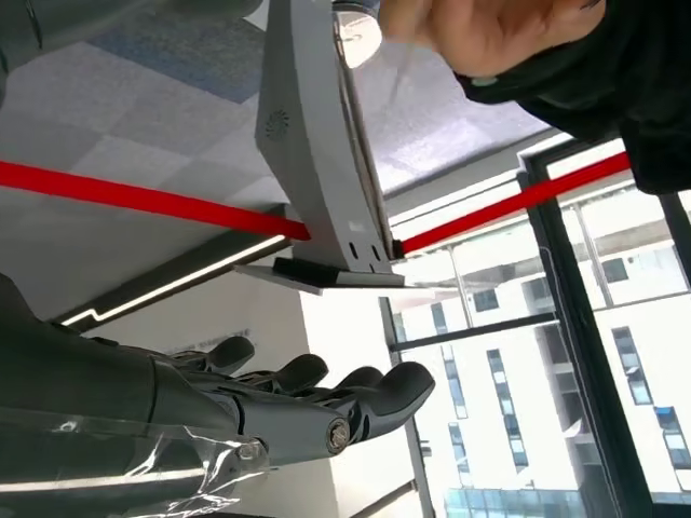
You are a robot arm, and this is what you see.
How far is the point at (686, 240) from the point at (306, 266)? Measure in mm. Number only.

2996

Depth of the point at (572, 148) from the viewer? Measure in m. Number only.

3.665

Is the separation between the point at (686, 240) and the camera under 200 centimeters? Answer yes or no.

No

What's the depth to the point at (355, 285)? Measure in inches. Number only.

45.6

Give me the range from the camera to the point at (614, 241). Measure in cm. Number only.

347.1

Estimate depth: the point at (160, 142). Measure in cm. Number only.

241.4

